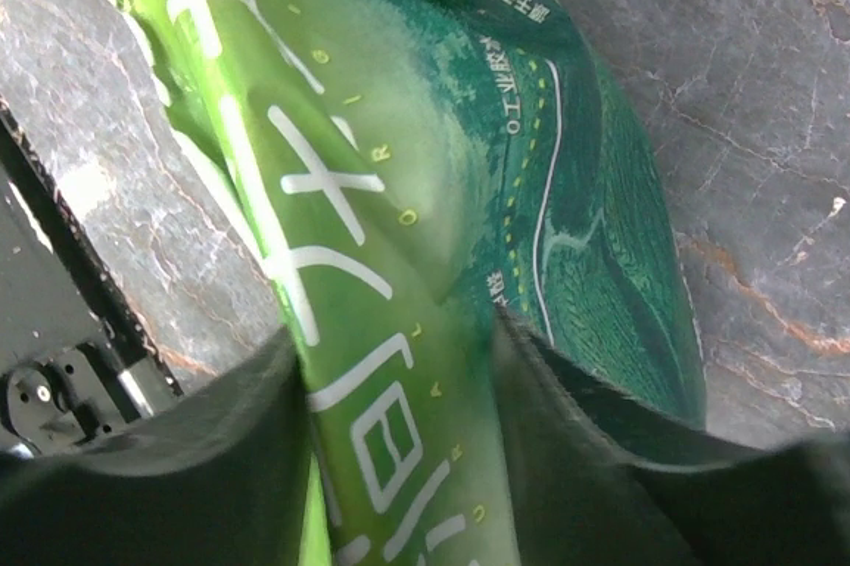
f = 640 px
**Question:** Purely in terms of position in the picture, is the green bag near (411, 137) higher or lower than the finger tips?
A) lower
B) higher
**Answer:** B)

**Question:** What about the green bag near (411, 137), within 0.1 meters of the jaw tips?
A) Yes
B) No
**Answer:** A)

